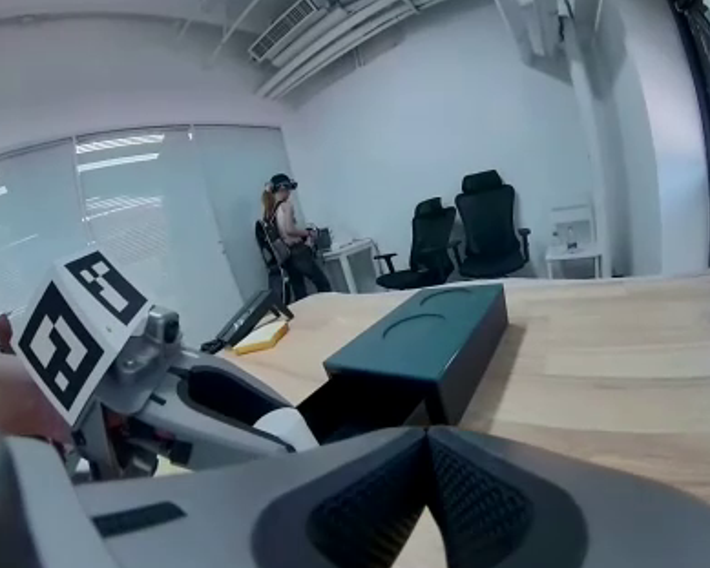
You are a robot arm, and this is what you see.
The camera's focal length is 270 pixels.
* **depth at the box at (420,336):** 0.3 m
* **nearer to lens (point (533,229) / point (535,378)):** point (535,378)
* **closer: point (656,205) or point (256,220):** point (656,205)
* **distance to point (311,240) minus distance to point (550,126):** 1.1 m
